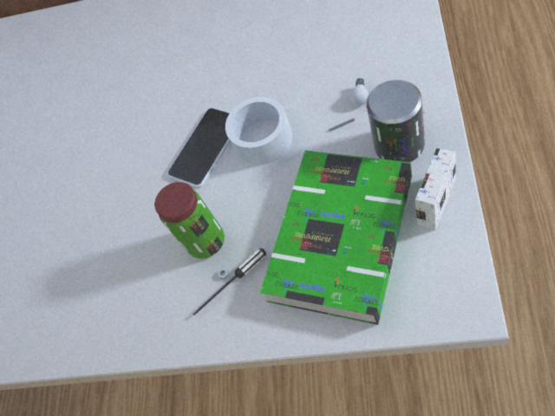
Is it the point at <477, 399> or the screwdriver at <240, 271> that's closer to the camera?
The screwdriver at <240, 271>
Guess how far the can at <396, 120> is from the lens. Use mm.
829 millimeters
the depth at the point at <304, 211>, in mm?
881 millimeters
